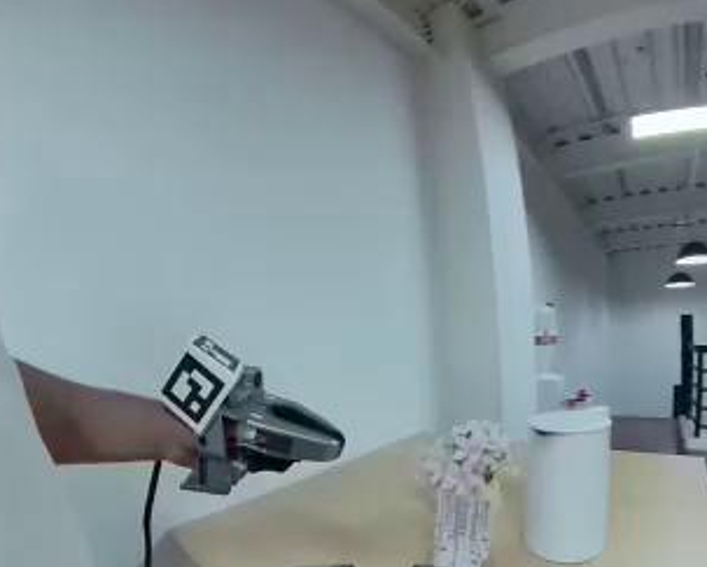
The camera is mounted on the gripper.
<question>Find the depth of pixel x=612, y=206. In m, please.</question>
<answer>4.45</answer>
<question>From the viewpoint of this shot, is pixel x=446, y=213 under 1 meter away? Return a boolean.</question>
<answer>False</answer>
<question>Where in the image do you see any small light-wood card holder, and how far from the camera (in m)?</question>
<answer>Not in view.</answer>
